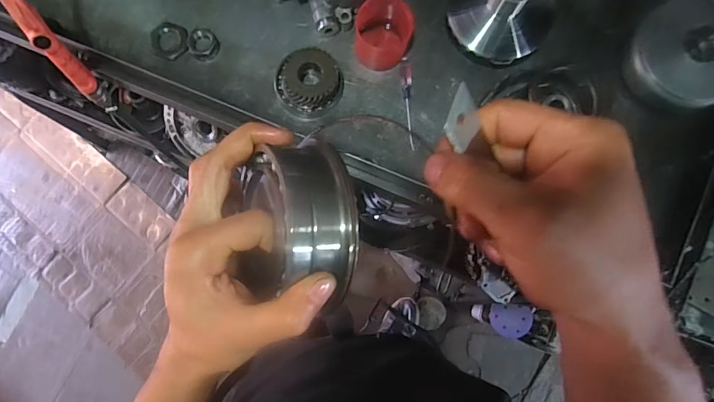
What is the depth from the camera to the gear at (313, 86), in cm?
51.6
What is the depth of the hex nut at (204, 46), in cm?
52.3
